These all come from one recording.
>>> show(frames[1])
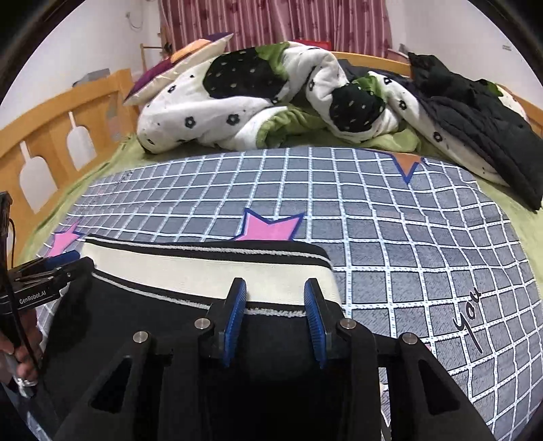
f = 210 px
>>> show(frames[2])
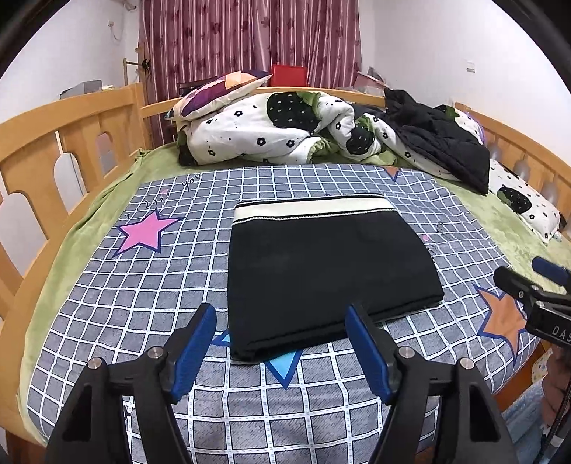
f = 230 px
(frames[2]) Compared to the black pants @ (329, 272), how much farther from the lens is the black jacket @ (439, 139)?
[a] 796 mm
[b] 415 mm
b

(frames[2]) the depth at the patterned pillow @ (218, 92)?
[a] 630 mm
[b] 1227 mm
a

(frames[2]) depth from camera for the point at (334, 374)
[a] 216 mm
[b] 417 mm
a

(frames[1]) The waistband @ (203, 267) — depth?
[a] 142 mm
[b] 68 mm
a

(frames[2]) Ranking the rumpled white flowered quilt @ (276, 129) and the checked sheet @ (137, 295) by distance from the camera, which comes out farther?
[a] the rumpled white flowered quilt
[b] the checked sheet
a

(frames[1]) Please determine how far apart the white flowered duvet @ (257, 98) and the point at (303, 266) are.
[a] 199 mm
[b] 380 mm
b

